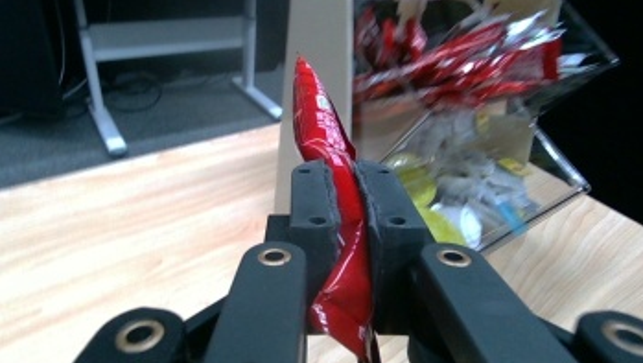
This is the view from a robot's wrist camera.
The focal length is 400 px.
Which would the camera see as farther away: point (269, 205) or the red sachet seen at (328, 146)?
That would be point (269, 205).
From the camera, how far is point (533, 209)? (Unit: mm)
405 mm from the camera.
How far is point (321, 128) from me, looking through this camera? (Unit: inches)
Depth: 4.8 in.
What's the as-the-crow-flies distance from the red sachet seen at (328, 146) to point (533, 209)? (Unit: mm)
Roughly 358 mm in a straight line.
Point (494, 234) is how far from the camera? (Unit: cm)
Close to 34.7 cm.
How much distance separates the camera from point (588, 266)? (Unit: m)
Estimated at 0.452 m.
